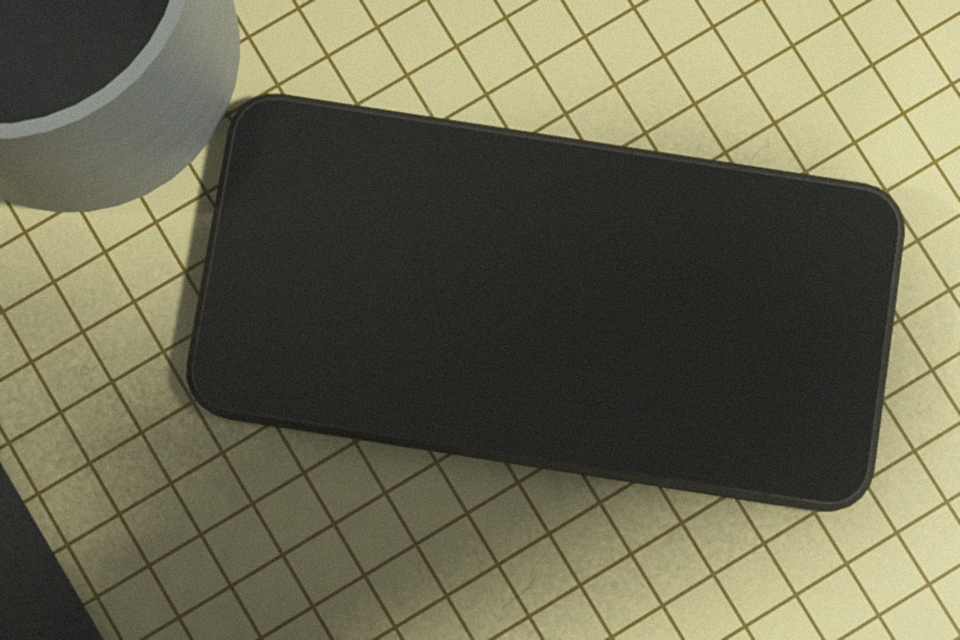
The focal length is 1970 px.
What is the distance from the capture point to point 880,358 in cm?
44.9

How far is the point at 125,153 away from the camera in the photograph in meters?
0.423

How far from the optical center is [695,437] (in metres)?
0.446

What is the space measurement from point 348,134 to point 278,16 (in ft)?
0.119

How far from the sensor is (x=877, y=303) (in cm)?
45.0

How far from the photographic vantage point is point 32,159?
40.5 cm

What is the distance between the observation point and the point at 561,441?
0.446 m

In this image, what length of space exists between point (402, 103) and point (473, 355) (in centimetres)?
6.4

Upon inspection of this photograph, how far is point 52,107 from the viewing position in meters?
0.460

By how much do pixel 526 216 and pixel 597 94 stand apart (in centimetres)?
3.6

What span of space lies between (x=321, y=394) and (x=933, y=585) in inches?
5.77

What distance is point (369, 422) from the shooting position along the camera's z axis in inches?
17.57

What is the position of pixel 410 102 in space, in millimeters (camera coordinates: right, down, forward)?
(-16, -51, 465)

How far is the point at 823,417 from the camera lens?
447mm

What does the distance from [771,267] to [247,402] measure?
0.406ft

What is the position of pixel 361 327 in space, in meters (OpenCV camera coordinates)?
(-0.027, 0.002, 0.449)

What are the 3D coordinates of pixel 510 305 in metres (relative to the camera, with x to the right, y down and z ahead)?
(0.007, -0.003, 0.450)

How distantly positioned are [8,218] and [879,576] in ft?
0.716
